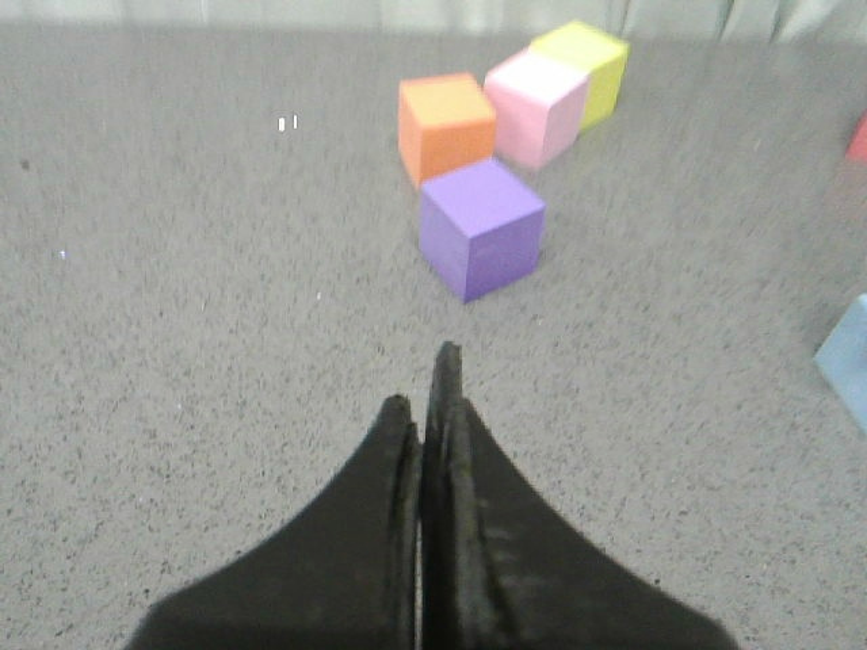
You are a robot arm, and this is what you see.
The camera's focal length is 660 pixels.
Estimate the purple cube's real width, not how big it looks in the image. Roughly is fine.

Roughly 91 millimeters.

Tell me the distance from the viewpoint to the smoother blue block seen at x=841, y=358. Roughly is fine.

Roughly 395 millimeters.

